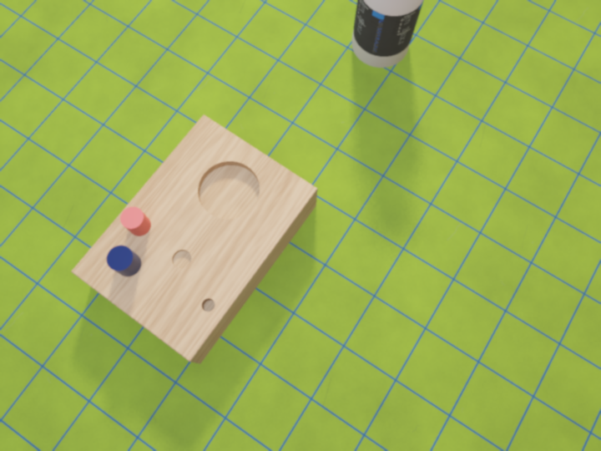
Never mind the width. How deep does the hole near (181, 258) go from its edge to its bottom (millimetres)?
3mm
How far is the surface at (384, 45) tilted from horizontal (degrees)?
90°
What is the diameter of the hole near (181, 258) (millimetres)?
13mm
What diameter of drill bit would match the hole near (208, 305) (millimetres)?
9mm
